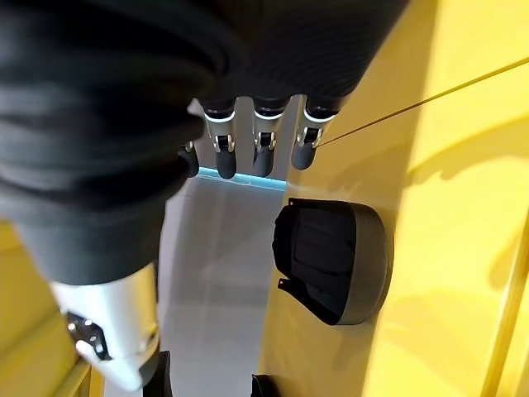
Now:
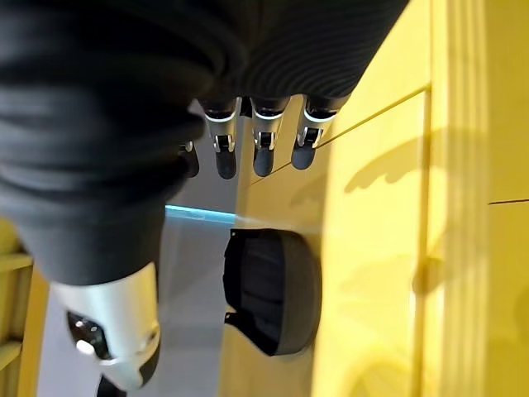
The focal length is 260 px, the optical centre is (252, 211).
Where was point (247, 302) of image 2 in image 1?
[298, 270]
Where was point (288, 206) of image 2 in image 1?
[352, 177]
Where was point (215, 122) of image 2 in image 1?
on the gripper
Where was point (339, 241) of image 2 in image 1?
[419, 218]
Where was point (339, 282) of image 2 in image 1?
[414, 262]
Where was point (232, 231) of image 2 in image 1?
[290, 200]
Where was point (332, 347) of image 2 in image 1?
[399, 325]
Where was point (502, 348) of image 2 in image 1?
out of view
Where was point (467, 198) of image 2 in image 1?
out of view
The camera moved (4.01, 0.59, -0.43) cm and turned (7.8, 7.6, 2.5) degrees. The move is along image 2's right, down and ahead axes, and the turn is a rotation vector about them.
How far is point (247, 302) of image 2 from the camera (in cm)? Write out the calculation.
Same point in image 1: (298, 270)
Lens distortion: small
With the camera's turn undone = (298, 270) rotated by (-7.8, -7.6, -2.5) degrees = (268, 306)
Parallax in x = 268 - 247 = 21 px
Pixels from centre = 268 - 252 = 16 px
Depth = (focal length * move right - pixels from centre * move ahead) / parallax = (260 * 4.01 - 16 * (-0.43)) / 21 = (1042.6 - (-6.88)) / 21 = 1049.48 / 21 = 50.0 cm
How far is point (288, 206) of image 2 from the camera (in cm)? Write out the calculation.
Same point in image 1: (352, 177)
Lens distortion: small
With the camera's turn undone = (352, 177) rotated by (-7.8, -7.6, -2.5) degrees = (313, 210)
Parallax in x = 313 - 288 = 25 px
Pixels from centre = 313 - 252 = 61 px
Depth = (focal length * move right - pixels from centre * move ahead) / parallax = (260 * 4.01 - 61 * (-0.43)) / 25 = (1042.6 - (-26.23)) / 25 = 1068.83 / 25 = 42.8 cm
